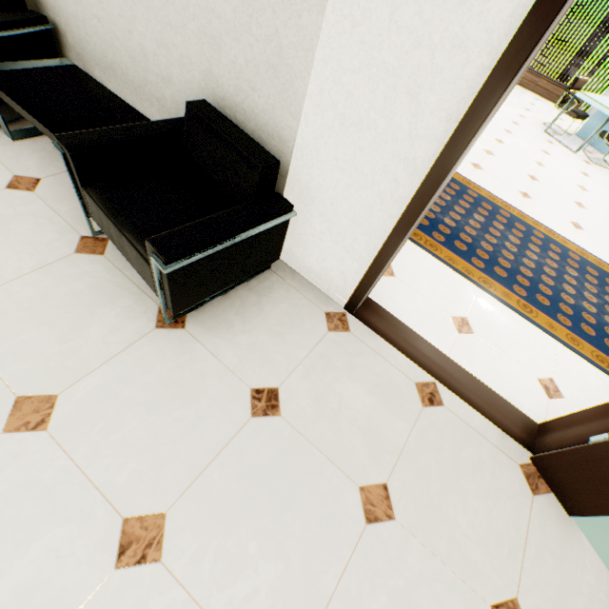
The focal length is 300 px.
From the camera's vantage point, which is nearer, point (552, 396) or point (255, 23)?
point (255, 23)

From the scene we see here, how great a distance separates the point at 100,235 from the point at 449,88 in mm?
2126

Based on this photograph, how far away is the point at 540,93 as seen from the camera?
809cm

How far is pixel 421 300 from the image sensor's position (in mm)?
2449

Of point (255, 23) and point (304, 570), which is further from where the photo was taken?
point (255, 23)

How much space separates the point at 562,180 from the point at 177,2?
19.1ft

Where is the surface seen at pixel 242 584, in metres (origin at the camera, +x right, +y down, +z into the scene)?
(-0.25, 1.13, 1.23)

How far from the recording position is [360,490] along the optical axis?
1.54 metres

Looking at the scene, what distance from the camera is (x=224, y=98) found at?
1812 millimetres

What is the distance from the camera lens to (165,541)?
1243 mm

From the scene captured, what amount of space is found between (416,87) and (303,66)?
564 millimetres

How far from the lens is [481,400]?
2035mm

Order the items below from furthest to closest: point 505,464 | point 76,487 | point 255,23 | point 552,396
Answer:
point 552,396 → point 505,464 → point 255,23 → point 76,487

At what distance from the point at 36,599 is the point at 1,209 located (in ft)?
6.92

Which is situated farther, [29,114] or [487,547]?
[29,114]

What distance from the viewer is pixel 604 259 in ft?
12.1

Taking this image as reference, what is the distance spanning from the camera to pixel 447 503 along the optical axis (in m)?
1.61

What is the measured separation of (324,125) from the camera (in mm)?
1535

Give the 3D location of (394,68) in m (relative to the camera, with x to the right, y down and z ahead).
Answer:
(0.36, -0.95, 1.23)

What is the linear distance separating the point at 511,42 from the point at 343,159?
76 cm

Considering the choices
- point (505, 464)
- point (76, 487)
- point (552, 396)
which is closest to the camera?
point (76, 487)

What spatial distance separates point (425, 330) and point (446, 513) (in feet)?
3.74

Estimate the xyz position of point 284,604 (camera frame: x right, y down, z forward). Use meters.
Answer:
(-0.08, 1.21, 1.23)
